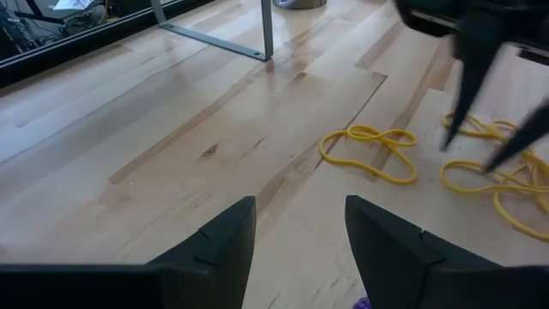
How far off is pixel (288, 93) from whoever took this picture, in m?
0.295 m
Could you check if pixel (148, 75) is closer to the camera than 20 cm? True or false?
False
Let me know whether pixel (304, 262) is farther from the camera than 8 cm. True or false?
True
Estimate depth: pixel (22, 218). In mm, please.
194 mm
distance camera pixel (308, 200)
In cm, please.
19.9 cm
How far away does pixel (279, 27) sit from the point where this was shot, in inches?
16.5 in
